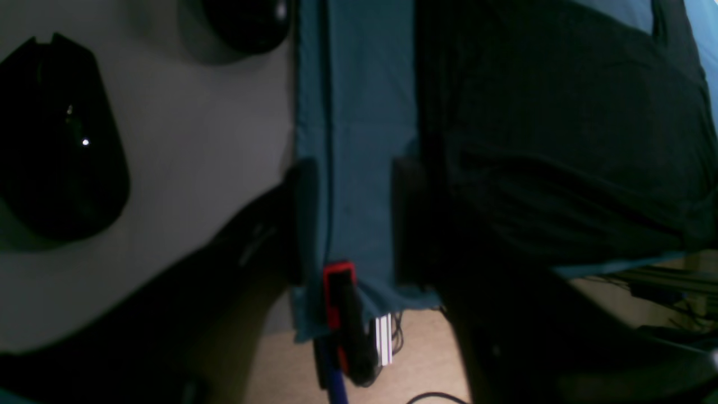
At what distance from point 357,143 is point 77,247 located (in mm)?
217

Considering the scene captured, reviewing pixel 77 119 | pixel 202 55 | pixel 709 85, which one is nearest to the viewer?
pixel 77 119

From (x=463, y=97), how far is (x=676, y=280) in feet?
3.416

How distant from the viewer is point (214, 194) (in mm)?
232

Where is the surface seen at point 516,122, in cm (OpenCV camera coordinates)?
(17.5, -9.5, 35.0)

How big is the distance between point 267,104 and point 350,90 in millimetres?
75

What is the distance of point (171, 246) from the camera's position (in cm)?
22.2

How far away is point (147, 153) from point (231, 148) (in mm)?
56

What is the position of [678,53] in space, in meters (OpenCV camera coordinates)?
(0.508, -0.246, 0.482)

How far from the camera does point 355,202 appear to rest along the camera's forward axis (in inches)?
10.82

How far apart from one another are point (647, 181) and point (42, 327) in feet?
2.258

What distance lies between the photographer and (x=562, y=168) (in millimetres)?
377

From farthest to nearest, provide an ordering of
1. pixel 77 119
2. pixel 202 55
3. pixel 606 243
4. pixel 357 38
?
pixel 606 243 → pixel 357 38 → pixel 202 55 → pixel 77 119

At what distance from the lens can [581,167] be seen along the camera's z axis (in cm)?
39.1

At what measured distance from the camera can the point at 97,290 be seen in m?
0.205

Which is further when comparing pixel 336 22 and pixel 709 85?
pixel 709 85

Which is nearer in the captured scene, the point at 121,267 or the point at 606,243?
the point at 121,267

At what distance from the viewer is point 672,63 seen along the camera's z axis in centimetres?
47.5

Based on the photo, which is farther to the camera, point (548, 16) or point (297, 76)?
point (548, 16)

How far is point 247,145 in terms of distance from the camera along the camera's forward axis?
24.1 cm

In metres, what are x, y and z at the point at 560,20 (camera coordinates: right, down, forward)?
(0.245, -0.232, 0.379)

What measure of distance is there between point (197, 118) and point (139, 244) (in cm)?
10.0

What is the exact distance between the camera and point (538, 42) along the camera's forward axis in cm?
36.4
